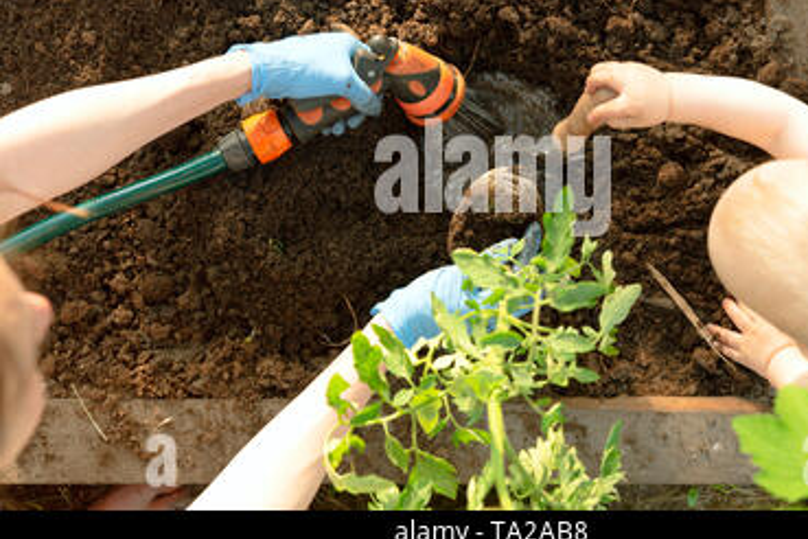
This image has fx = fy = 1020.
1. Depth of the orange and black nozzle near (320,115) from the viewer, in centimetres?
Looks like 84.4 cm.
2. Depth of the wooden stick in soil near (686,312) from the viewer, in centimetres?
Looks like 89.6 cm.
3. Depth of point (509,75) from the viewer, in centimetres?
Looks like 93.4 cm.
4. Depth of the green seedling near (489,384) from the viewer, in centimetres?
Looks like 60.6 cm.
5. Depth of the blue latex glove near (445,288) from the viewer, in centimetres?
Looks like 83.2 cm.
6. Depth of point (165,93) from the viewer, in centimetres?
Looks like 79.0 cm.
